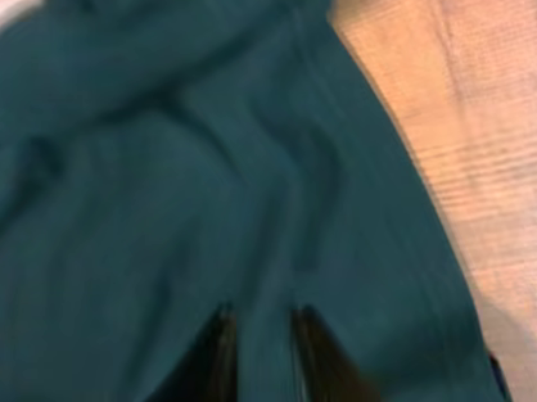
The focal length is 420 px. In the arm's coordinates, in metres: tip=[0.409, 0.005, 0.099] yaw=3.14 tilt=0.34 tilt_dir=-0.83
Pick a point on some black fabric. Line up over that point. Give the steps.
Black fabric: pixel (139, 165)
Where the gripper would land: (327, 205)
Offset right in the image ≈ -0.098 m
Offset up in the image ≈ 0.015 m
Image right, in the arm's axes = (cos(yaw), sin(yaw)) = (cos(3.14), sin(3.14)) = (-1.000, 0.002)
Image up, in the arm's axes = (-sin(yaw), cos(yaw)) = (-0.002, -1.000)
Move = offset right × image right + offset up × image up = -0.098 × (-1.000, 0.002) + 0.015 × (-0.002, -1.000) = (0.098, -0.015) m
Target = tip + move = (0.409, 0.005) + (0.098, -0.015) = (0.507, -0.010) m
Distance to move = √(0.098² + (-0.015)²) = 0.099 m
Lined up before the move (within 0.02 m)? 0.099 ≥ 0.02, so no
